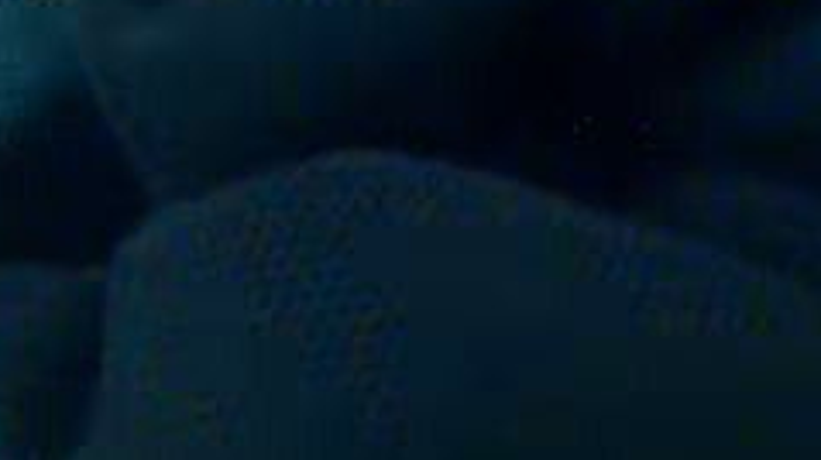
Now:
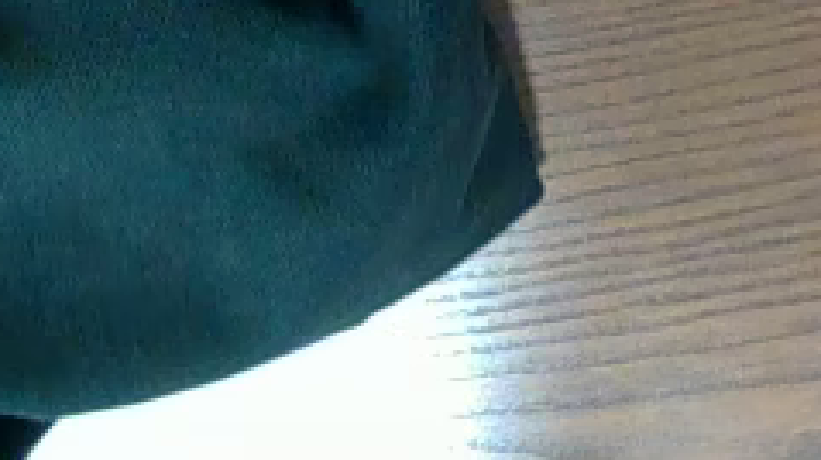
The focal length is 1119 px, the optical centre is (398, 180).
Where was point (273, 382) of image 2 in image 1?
out of view
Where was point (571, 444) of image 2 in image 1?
out of view
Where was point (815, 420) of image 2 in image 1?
out of view
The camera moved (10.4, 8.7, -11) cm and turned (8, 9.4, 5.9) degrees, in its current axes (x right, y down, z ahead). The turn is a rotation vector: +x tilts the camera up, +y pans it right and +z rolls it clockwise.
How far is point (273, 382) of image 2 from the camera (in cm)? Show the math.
In image 1: out of view, so can't triangulate
Depth ≈ 26.5 cm
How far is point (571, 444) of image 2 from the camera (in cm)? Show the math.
In image 1: out of view, so can't triangulate
Depth ≈ 28.0 cm
